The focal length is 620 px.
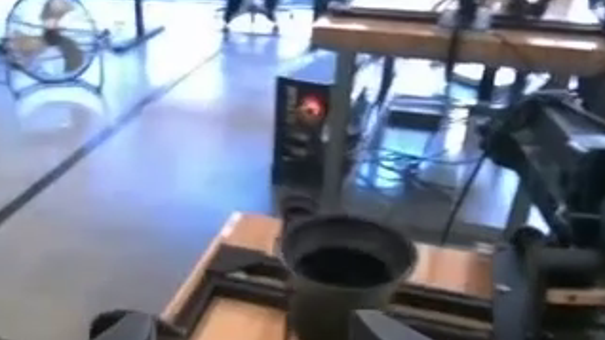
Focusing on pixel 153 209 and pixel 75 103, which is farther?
pixel 75 103

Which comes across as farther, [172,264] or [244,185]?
[244,185]

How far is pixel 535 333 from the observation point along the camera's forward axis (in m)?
0.639

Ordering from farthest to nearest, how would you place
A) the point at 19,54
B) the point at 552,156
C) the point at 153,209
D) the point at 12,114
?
the point at 19,54, the point at 12,114, the point at 153,209, the point at 552,156

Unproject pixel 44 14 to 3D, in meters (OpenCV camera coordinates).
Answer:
(-1.923, -1.171, 4.487)

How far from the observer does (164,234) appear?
2.619 meters

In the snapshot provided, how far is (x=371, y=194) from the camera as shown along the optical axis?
2.852 m

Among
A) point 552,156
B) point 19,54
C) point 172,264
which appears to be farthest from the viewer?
point 19,54

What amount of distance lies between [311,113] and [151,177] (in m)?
0.901

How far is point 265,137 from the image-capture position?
3.625m

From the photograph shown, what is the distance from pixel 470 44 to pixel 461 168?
1197 mm

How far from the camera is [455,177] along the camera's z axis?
9.659ft

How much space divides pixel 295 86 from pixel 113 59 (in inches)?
103.23

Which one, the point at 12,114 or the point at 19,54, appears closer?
the point at 12,114

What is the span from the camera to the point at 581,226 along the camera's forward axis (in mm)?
520

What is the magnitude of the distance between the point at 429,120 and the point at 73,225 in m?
1.761

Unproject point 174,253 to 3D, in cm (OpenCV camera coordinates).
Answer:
(-53.4, 34.6, 249.5)

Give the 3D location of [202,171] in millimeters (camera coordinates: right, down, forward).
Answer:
(-529, 11, 3214)

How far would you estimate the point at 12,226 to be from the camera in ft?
8.665

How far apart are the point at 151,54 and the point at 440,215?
3131 mm

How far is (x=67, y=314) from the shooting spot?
209.0 centimetres

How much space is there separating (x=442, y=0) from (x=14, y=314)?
1.785 metres

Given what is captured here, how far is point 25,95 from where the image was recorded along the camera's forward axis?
425.4 cm
